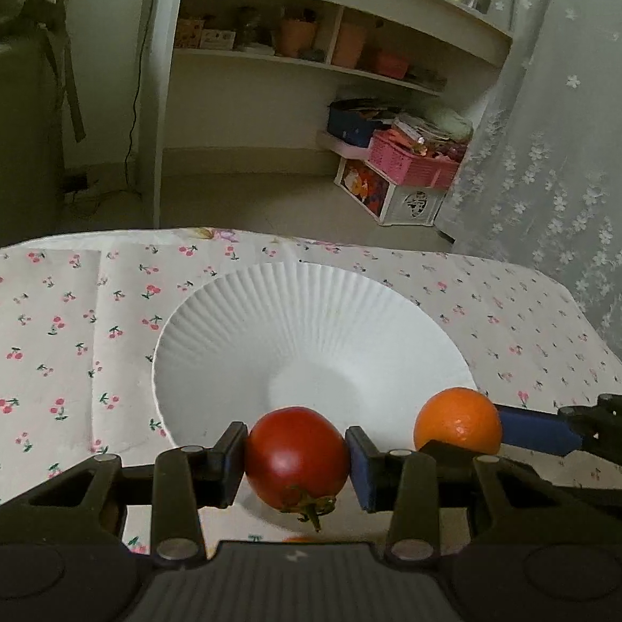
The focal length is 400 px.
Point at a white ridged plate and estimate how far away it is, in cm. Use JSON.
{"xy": [270, 336], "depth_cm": 28.5}
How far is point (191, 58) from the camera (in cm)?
91.0
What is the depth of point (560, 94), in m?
0.667
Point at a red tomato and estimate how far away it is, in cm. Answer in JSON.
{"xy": [297, 457], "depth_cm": 12.6}
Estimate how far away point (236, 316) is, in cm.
27.7
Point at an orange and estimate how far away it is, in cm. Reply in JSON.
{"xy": [457, 416], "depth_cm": 15.4}
